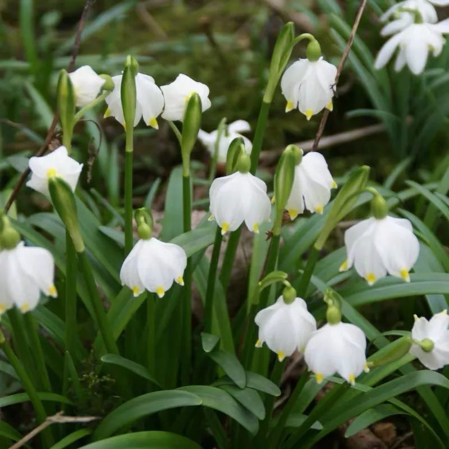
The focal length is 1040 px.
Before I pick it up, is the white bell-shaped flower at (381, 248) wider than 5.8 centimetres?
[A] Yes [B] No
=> [B]
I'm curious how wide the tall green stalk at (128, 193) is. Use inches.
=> 0.1 inches.
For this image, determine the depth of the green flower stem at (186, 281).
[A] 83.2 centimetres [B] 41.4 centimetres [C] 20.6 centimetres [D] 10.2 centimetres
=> [B]
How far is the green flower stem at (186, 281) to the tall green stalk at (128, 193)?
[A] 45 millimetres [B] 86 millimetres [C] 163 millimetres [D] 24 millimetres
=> [A]
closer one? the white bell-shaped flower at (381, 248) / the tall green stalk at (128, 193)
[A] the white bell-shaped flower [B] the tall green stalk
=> [A]
